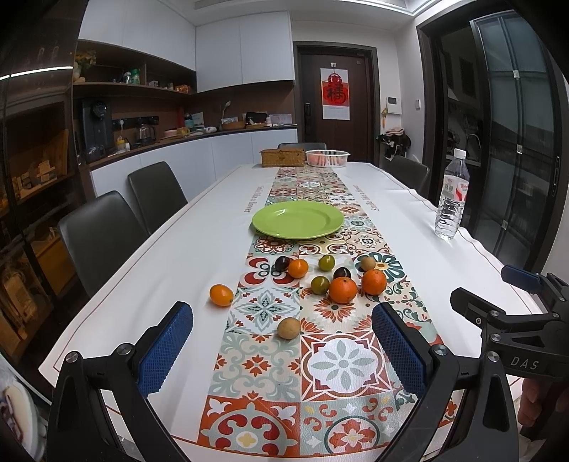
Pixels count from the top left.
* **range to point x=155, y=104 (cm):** 153
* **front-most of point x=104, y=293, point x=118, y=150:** point x=104, y=293
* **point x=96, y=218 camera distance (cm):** 64
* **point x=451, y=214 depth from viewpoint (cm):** 40
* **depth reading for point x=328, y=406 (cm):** 17
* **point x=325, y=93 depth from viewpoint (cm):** 211
